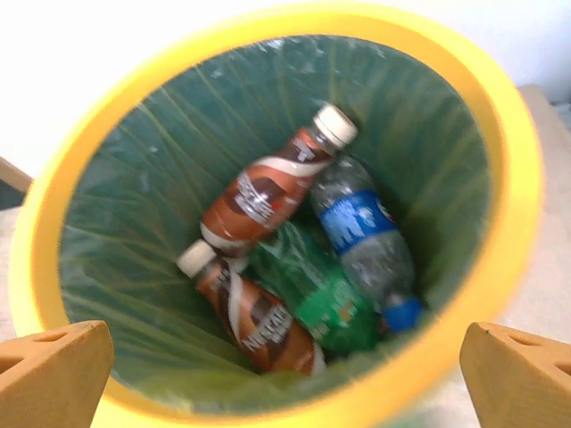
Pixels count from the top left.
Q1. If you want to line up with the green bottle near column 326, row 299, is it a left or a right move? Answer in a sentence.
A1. To reach the green bottle near column 326, row 299, the hand has to go right.

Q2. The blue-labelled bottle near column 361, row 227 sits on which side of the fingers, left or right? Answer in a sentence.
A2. To bring the tool in line with the blue-labelled bottle near column 361, row 227, nudge it right.

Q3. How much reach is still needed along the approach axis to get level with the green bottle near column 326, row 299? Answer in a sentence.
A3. Counting only the direction the gripper points, the green bottle near column 326, row 299 is ahead of the jaw tips by 16.0 cm.

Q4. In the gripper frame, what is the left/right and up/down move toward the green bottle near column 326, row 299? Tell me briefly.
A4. The gripper should go 3.3 cm right and 12.4 cm down.

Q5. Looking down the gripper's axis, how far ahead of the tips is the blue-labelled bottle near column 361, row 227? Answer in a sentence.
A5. Looking down the gripper's axis, the fingertips are behind the blue-labelled bottle near column 361, row 227 by 18.0 cm.

